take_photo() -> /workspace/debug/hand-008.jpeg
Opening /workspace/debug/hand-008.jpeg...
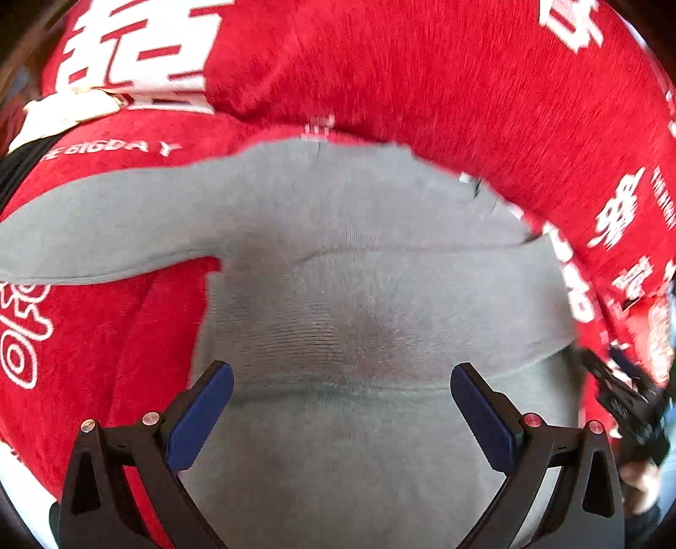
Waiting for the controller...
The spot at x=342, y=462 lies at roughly 12.9cm from the camera.
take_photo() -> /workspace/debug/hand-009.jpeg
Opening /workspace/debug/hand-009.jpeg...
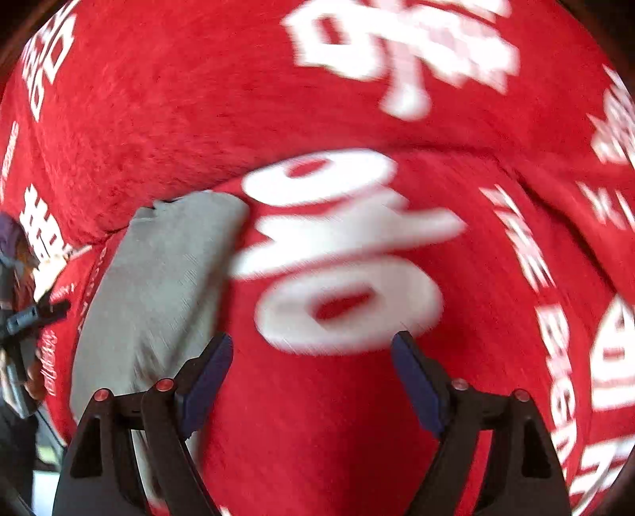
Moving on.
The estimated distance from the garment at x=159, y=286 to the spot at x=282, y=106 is 19.7cm.
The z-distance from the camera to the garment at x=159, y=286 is 20.2cm.
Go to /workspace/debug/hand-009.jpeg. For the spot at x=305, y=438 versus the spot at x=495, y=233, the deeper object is the spot at x=495, y=233.
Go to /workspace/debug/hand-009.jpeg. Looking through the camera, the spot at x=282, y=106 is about 16.8cm away.
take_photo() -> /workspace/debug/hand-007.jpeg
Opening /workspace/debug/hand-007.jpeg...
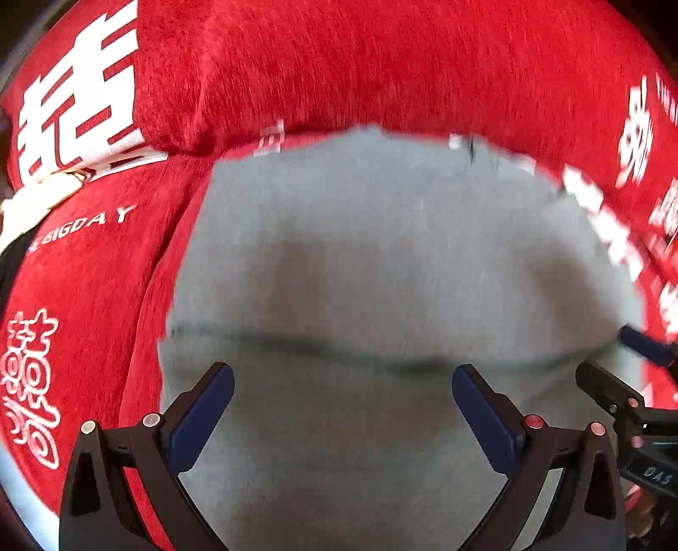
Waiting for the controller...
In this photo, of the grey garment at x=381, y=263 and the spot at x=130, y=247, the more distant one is the spot at x=130, y=247.
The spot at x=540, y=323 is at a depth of 14.8cm.
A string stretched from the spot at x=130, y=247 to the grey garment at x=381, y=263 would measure 24.7cm.
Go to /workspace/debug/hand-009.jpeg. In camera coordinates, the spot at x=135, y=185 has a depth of 24.5cm.
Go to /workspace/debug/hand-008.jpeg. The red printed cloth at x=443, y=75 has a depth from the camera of 20.2cm.
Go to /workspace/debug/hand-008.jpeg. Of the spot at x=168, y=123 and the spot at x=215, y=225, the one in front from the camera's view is the spot at x=215, y=225.
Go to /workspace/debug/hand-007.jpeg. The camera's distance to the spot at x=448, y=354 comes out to 13.9cm.
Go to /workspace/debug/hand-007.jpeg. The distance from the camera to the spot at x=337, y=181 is 20.9cm.
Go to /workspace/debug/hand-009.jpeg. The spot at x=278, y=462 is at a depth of 10.9cm.
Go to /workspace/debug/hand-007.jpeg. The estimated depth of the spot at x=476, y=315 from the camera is 15.2cm.
